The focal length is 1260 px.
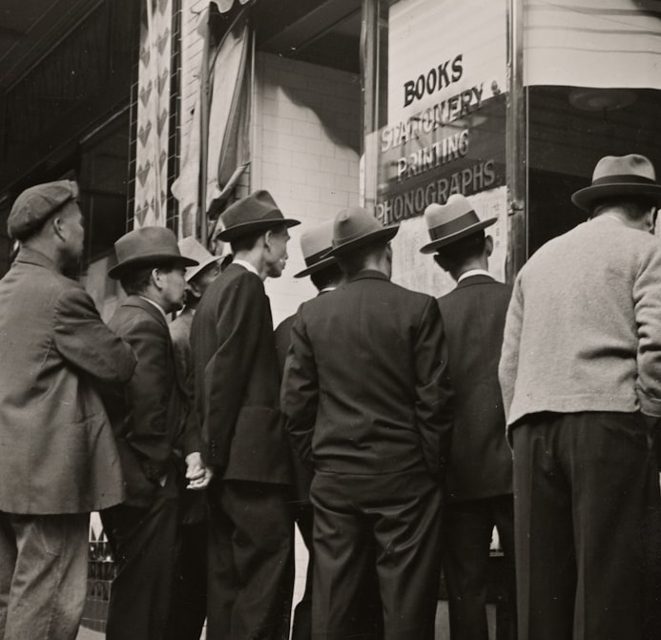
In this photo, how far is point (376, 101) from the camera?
8.25 m

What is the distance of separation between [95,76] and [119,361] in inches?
275

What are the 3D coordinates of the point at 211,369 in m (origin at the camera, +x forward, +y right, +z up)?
(5.30, -0.50, -0.21)

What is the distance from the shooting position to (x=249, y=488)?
531cm

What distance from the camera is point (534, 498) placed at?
415cm

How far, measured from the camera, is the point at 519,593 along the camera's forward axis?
13.7 ft

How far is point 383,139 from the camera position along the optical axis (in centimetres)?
815

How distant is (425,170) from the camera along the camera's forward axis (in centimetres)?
766

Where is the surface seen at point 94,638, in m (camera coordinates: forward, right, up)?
(9.02, -1.68, -2.28)

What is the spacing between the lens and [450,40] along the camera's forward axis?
750cm

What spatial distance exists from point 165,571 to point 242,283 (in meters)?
1.34

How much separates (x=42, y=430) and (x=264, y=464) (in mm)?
912

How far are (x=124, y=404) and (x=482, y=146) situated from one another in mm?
2683

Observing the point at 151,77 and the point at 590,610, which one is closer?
the point at 590,610

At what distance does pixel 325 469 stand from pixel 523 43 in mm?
2912

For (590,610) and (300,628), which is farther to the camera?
(300,628)

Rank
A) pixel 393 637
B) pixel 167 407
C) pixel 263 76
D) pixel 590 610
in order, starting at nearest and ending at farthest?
pixel 590 610 < pixel 393 637 < pixel 167 407 < pixel 263 76

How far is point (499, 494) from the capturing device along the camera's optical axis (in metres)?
5.09

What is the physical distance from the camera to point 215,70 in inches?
373

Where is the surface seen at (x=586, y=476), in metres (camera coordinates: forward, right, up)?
(4.00, 0.82, -0.50)

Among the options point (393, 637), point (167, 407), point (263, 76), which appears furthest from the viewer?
point (263, 76)

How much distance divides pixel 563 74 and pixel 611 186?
259 cm

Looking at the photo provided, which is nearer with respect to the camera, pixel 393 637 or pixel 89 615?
pixel 393 637
